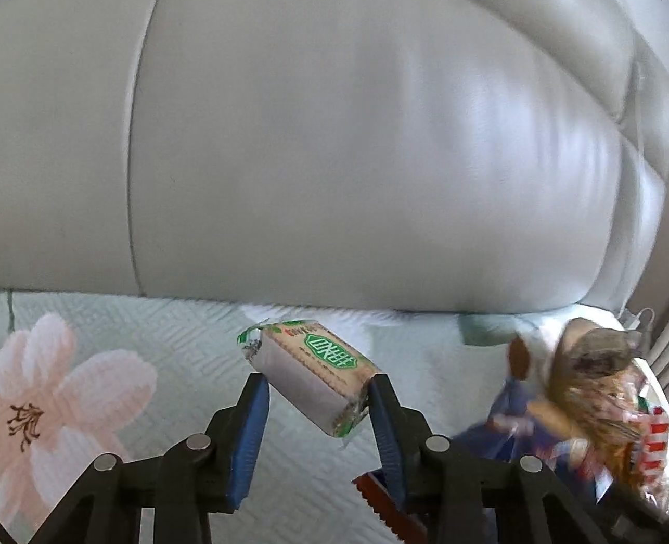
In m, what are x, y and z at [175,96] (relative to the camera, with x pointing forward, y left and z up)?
(0.153, 0.091, 0.106)

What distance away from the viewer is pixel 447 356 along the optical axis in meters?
0.289

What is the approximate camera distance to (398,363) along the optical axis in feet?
0.873

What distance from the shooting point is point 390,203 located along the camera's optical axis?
233 mm

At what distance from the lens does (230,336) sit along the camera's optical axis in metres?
0.239

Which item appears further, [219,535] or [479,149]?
[479,149]

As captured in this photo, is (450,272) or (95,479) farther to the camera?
(450,272)

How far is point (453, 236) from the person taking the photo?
26.6 centimetres

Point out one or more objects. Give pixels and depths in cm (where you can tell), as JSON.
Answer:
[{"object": "grey padded headboard", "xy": [320, 134], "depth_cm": 19.1}, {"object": "small green-labelled biscuit pack", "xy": [307, 375], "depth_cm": 11.3}, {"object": "floral bedspread", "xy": [39, 393]}]

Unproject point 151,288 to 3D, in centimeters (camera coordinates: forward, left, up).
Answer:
(22.4, 14.4, -1.0)

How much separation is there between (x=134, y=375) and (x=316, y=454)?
139mm

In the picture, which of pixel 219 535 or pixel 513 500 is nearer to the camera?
pixel 513 500

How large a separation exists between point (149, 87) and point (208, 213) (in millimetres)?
95

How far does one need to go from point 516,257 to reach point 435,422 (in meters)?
0.194

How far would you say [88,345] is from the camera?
189mm

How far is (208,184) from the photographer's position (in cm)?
18.9

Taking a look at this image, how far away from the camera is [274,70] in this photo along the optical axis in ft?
0.531

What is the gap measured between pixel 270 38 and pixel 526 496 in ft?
0.749
